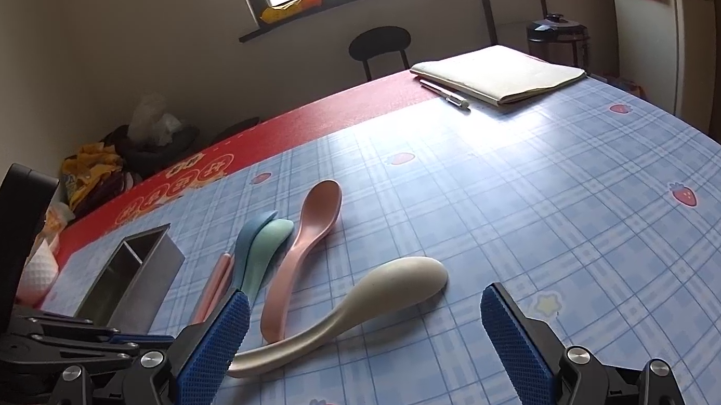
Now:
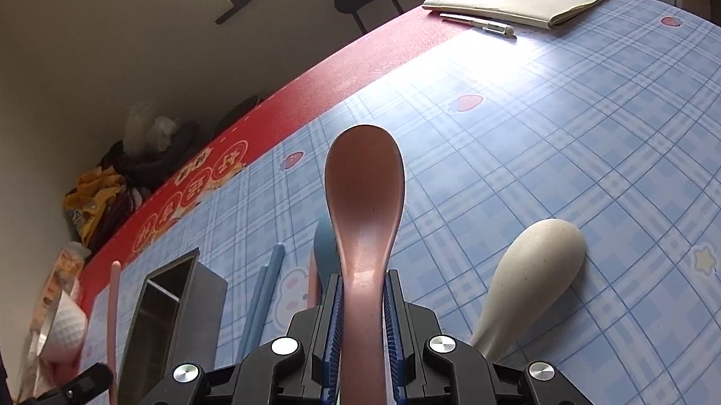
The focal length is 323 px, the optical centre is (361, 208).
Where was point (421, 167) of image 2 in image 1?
[347, 201]
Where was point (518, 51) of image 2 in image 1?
[464, 122]
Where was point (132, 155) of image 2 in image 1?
[134, 141]
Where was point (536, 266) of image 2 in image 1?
[384, 275]
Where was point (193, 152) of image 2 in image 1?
[188, 154]
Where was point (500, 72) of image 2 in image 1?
[439, 138]
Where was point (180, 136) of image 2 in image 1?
[181, 136]
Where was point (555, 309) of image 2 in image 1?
[397, 312]
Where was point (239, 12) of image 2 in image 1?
[263, 36]
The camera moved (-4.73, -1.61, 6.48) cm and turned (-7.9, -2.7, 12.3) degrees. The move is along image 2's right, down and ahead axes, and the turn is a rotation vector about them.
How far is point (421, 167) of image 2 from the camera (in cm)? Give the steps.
Same point in image 1: (347, 201)
Lens distortion: small
Without the rotation = (347, 201) rotated by (7.9, 2.7, -12.3) degrees = (356, 158)
Disparity in x = 356 - 421 = -65 px
Pixels from centre = 356 - 361 = -5 px
Depth = (focal length × move right - pixels from centre × move ahead) / disparity = (323 × (-4.73) - (-5) × 6.48) / (-65) = (-1527.79 - (-32.4)) / (-65) = -1495.39 / (-65) = 23.0 cm
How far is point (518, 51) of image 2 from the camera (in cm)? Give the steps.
Same point in image 1: (464, 122)
Lens distortion: too large to triangulate
Depth ≈ 25.3 cm
